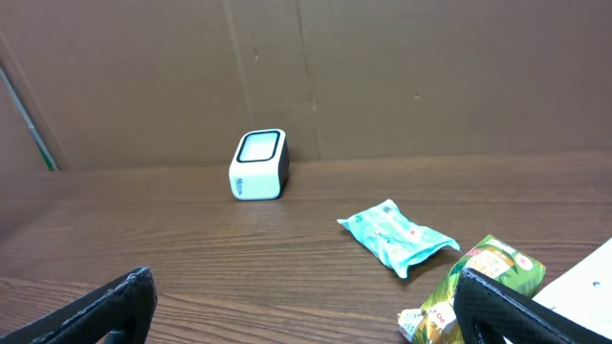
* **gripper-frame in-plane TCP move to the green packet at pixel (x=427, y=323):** Right 3.7 in, then down 5.2 in
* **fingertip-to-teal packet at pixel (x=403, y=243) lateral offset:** Right 4.4 in
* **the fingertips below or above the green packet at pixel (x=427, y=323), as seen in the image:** Above
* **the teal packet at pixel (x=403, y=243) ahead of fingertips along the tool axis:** 8.4 in
